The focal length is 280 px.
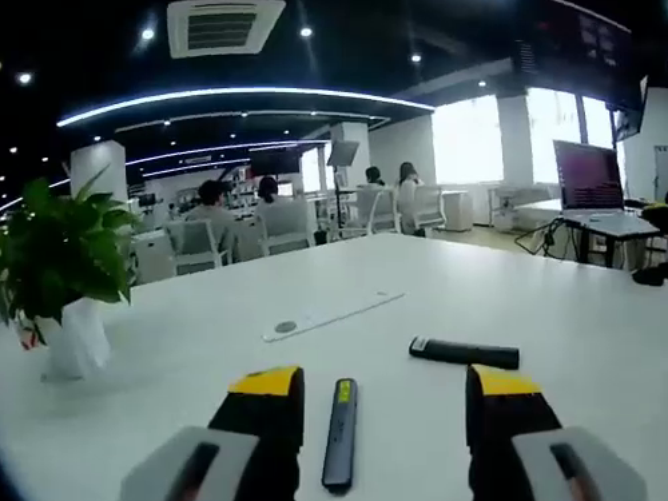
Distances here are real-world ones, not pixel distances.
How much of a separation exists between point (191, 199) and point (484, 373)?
643.5cm

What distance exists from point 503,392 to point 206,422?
317 mm

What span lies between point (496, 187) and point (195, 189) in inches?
244.05

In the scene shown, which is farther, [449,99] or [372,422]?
[449,99]

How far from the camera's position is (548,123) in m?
3.227

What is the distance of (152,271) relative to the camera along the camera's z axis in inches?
103.19

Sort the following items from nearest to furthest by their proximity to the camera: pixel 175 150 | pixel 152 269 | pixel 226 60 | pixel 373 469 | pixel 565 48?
pixel 373 469 < pixel 565 48 < pixel 152 269 < pixel 226 60 < pixel 175 150

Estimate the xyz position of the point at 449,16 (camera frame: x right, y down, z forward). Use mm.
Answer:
(1175, -2689, 2178)

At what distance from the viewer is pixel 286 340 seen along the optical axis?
443 millimetres

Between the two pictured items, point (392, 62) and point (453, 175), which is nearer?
point (392, 62)

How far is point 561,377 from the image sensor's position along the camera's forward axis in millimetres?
231

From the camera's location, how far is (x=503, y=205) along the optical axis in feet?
13.657

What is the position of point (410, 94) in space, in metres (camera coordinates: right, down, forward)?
(1.353, -2.969, 4.599)

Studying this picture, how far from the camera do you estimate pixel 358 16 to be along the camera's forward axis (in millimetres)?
2319

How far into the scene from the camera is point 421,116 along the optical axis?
17.657 feet

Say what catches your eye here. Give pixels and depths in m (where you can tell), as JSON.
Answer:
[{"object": "potted plant", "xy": [58, 273]}, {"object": "laser pointer", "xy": [338, 433], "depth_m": 0.227}, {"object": "black remote", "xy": [464, 353], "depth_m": 0.321}, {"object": "white bench", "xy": [561, 310], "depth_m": 0.372}]

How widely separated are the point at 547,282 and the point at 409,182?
10.566 feet

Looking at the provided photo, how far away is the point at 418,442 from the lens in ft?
0.697
